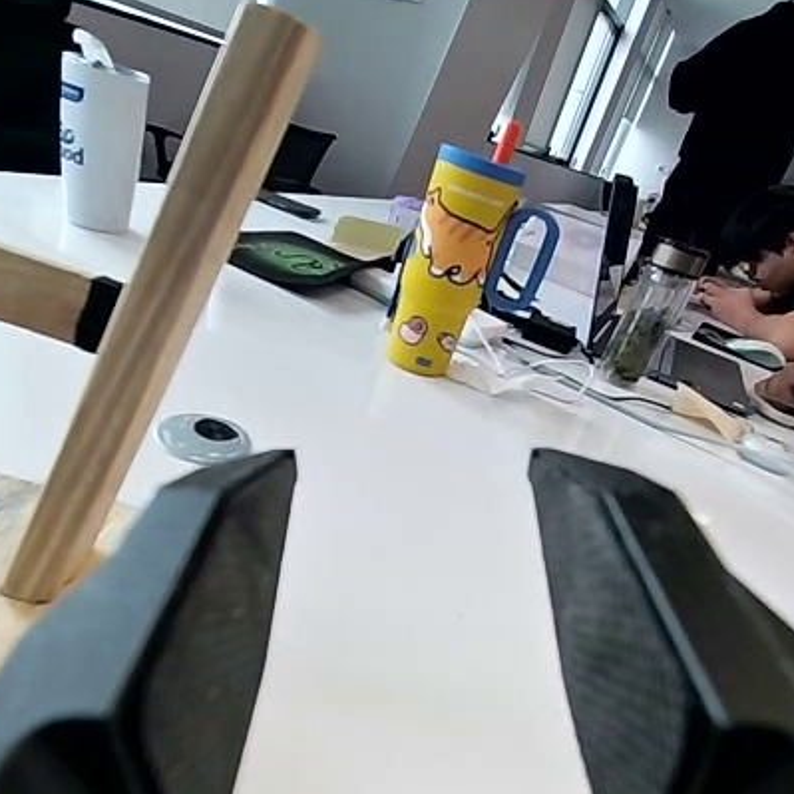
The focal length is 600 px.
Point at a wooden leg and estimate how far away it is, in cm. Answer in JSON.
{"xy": [251, 94], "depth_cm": 16.9}
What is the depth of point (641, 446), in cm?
62.1
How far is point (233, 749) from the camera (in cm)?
7.7
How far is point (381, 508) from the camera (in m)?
0.382
